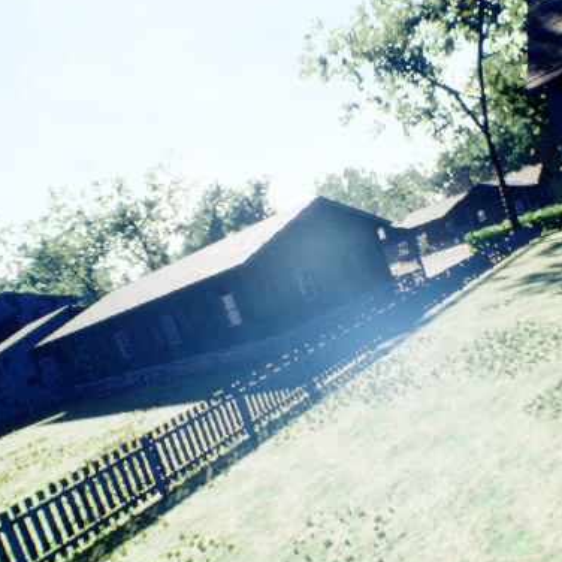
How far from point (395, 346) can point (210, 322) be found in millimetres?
11035

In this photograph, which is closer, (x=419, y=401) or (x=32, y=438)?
(x=419, y=401)

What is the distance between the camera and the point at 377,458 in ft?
25.4

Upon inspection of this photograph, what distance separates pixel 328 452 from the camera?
886 centimetres

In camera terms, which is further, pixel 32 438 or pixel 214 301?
pixel 32 438

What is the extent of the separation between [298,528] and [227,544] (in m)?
1.04

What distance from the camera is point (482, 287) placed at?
20.9 meters

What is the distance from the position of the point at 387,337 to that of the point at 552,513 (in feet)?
40.6

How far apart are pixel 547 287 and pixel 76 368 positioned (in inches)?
1184

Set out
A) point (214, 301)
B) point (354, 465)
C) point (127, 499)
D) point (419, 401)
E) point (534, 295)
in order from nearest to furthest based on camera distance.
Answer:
point (354, 465) → point (419, 401) → point (127, 499) → point (534, 295) → point (214, 301)

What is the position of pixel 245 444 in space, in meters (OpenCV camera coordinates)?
(-0.74, 3.81, 11.24)

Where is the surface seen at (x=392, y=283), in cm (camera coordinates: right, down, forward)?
(681, 16, 2805)

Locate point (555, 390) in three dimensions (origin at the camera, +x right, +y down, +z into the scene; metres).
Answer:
(4.71, 1.89, 7.56)

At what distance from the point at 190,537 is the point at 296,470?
2020mm

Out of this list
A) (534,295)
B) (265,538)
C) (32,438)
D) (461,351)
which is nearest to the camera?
(265,538)

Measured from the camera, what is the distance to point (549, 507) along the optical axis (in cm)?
483

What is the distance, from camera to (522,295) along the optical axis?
52.3ft

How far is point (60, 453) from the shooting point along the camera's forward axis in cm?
1862

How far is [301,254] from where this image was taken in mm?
23126

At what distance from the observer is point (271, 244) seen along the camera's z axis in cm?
2189

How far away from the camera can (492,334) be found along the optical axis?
12351mm

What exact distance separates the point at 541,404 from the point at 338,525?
3.77 m

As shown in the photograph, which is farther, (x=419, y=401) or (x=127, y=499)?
(x=127, y=499)
